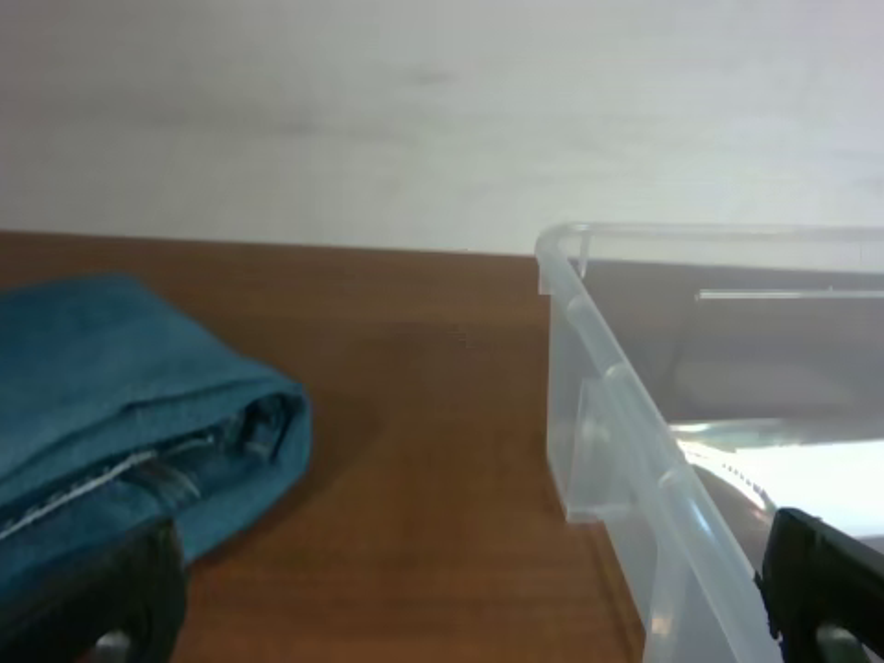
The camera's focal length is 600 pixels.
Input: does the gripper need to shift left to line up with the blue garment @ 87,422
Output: yes
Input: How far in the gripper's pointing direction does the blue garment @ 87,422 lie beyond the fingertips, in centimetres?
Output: around 15.4 centimetres
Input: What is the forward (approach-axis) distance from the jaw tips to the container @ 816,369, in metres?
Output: around 0.264 metres
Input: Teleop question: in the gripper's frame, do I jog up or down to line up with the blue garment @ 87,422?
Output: down
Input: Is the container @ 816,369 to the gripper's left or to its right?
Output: right
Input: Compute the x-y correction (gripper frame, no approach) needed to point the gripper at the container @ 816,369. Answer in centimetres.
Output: right by 21.7 centimetres, down by 11.8 centimetres
